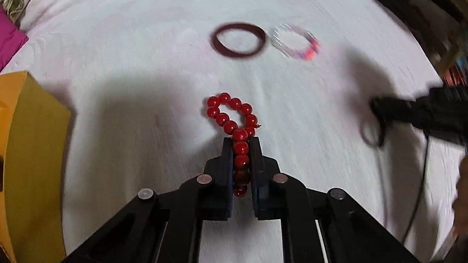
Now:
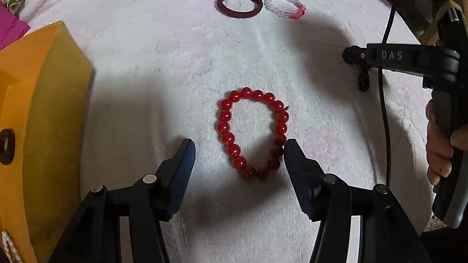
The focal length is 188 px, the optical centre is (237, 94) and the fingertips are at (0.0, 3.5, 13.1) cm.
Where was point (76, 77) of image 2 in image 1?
[51, 128]
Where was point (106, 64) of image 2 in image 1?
[87, 106]
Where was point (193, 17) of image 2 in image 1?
[183, 57]
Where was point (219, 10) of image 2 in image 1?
[214, 48]
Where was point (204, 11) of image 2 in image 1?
[197, 48]
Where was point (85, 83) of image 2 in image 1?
[61, 132]
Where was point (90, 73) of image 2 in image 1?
[68, 117]
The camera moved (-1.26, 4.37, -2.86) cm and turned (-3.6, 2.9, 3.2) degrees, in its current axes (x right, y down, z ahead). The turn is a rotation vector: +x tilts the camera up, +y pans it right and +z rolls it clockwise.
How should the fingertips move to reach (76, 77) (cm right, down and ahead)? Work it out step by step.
Match in image 1: (51, 128)
Lens distortion: too large to triangulate
Depth by eye ≈ 11.3 cm
Right of the camera ≈ -13.4 cm
Down from the camera ≈ -1.5 cm
From the fingertips = (right, down, depth) - fingertips = (-13.4, -1.5, 11.3) - (0.0, 3.5, 13.1) = (-13.4, -5.0, -1.8) cm
Between the fingers? no
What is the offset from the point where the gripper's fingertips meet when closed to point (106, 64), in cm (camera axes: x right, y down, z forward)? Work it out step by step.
Match in image 1: (87, 106)
Lens distortion: too large to triangulate
Depth by eye ≈ 15.3 cm
Right of the camera ≈ -13.2 cm
Down from the camera ≈ -3.0 cm
From the fingertips = (right, down, depth) - fingertips = (-13.2, -3.0, 15.3) - (0.0, 3.5, 13.1) = (-13.2, -6.5, 2.2) cm
Between the fingers? no
